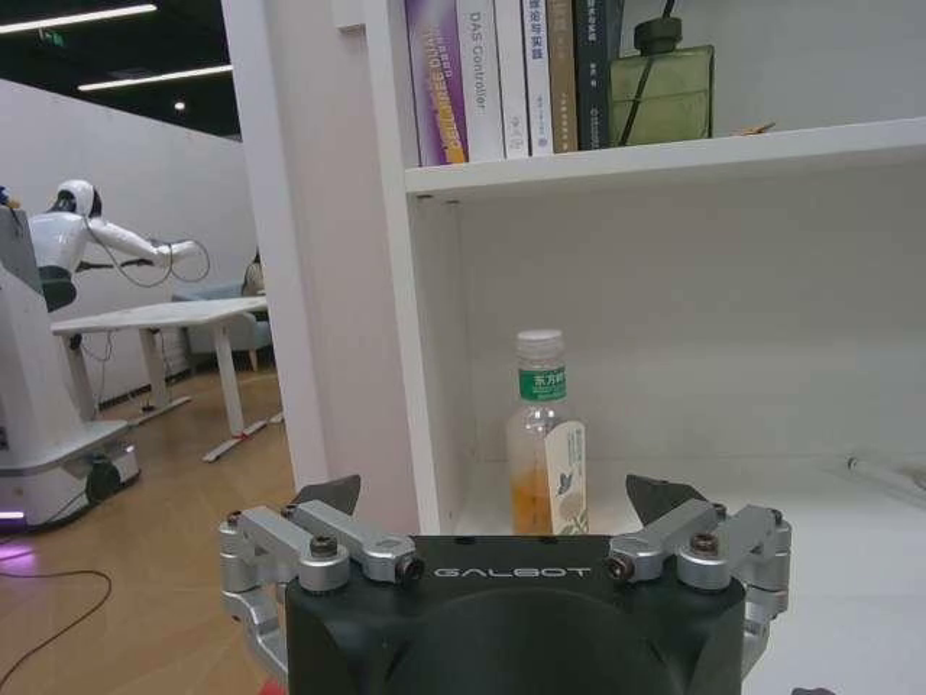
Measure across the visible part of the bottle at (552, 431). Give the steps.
True span ~ 6.7 cm
Opposite edges: (506, 433), (583, 431)
Span in the image = sqrt((583 - 506)**2 + (433 - 431)**2) = 77 px
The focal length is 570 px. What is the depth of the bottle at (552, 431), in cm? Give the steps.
Distance = focal length * true span / span in the image = 570 * 6.7 / 77 = 49.6 cm
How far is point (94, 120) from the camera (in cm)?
412.2
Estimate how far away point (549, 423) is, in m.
0.49
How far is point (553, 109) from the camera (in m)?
0.46
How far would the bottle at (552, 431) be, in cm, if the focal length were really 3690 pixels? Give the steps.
Distance = focal length * true span / span in the image = 3690 * 6.7 / 77 = 321.1 cm
